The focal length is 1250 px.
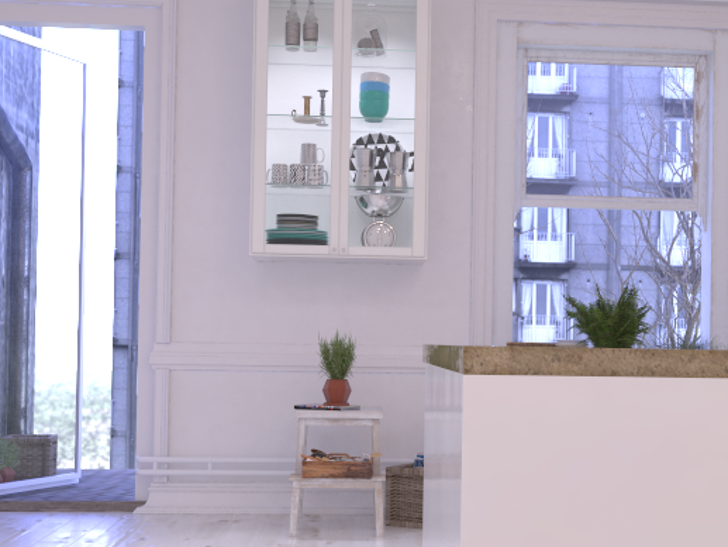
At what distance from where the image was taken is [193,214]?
624cm

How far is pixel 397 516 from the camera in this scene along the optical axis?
571 centimetres

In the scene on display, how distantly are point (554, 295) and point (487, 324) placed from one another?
11.4ft

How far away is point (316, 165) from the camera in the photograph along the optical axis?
5.86 meters

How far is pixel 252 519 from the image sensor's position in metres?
5.91

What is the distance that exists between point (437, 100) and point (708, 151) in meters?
1.44

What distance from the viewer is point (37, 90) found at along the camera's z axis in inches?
272

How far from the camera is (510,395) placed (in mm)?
1947

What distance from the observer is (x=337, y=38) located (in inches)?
232

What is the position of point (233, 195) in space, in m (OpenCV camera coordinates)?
(-0.64, -0.38, 6.24)

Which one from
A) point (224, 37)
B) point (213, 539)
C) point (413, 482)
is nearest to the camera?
point (213, 539)

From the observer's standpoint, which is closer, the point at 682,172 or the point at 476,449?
the point at 476,449

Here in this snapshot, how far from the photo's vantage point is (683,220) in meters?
8.44

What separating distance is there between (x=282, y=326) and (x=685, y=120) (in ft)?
7.67

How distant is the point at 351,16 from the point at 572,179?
1.43m

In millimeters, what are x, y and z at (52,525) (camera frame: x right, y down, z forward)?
(-1392, 1131, 5701)

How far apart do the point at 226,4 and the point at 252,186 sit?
1.03 meters

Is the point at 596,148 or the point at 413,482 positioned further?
the point at 596,148

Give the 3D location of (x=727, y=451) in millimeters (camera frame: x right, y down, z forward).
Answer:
(579, 284, 1945)

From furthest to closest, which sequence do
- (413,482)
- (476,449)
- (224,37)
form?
1. (224,37)
2. (413,482)
3. (476,449)

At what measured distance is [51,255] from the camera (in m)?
7.00

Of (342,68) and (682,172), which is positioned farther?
(682,172)

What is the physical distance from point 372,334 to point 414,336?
210 millimetres
